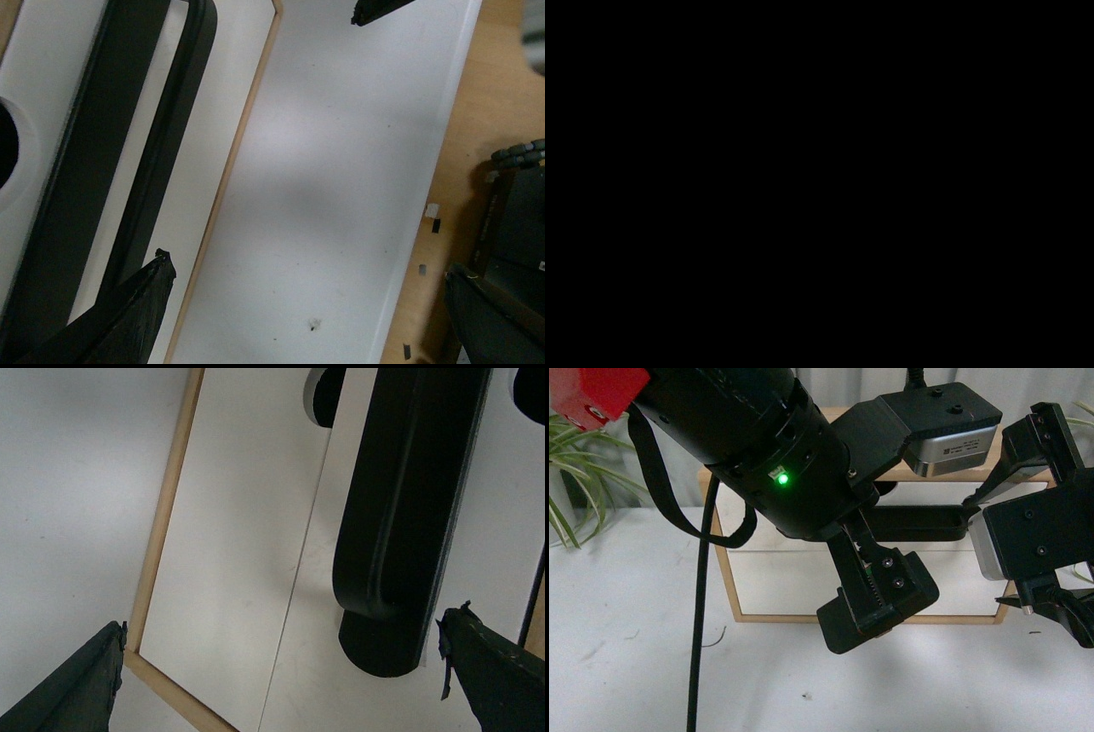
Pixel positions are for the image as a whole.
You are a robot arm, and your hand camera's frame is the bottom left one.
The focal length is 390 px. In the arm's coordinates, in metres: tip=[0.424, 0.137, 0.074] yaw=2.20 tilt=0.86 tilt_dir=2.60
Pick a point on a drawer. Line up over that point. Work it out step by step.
Drawer: at (322, 687)
Going straight down, the gripper lands at: (40, 532)
Offset right in the picture ≈ 0.034 m
Offset up in the picture ≈ -0.036 m
Picture right, in the arm's axes = (cos(yaw), sin(yaw)) = (cos(2.20), sin(2.20)) = (-0.589, 0.808)
Picture up, in the arm's axes = (-sin(yaw), cos(yaw)) = (-0.808, -0.589)
Move = offset right · picture right + offset up · picture up = 0.034 · (-0.589, 0.808) + (-0.036) · (-0.808, -0.589) = (0.009, 0.049) m
New position = tip + move = (0.424, 0.137) + (0.009, 0.049) = (0.433, 0.186) m
Length of the move = √(0.009² + 0.049²) = 0.050 m
Already lined up (within 0.02 m)? 0.050 ≥ 0.02, so no
